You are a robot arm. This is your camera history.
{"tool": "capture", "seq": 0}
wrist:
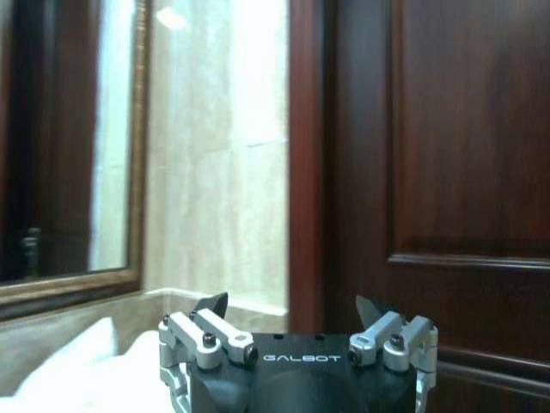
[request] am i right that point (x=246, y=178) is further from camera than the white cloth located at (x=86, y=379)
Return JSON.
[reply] {"value": true}
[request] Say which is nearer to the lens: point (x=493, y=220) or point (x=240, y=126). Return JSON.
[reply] {"value": "point (x=493, y=220)"}
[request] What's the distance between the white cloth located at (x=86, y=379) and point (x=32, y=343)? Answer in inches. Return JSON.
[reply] {"value_in": 4.9}
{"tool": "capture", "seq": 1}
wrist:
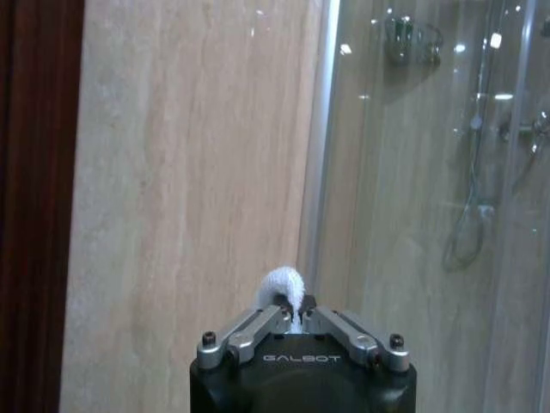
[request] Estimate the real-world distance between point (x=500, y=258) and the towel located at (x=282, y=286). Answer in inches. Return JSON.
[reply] {"value_in": 18.1}
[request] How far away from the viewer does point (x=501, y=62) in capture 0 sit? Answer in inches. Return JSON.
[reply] {"value_in": 19.4}
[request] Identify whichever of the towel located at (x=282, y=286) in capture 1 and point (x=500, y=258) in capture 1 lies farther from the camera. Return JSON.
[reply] {"value": "point (x=500, y=258) in capture 1"}
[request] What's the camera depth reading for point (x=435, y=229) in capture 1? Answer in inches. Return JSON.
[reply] {"value_in": 19.9}
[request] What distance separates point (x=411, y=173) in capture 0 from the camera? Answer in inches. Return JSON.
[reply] {"value_in": 21.5}
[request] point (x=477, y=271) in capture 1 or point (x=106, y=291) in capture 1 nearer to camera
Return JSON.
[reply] {"value": "point (x=106, y=291) in capture 1"}
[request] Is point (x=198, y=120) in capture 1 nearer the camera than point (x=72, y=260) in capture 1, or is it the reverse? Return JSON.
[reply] {"value": "point (x=72, y=260) in capture 1"}
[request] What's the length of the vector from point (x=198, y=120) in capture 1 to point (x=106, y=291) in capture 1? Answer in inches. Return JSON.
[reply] {"value_in": 6.6}
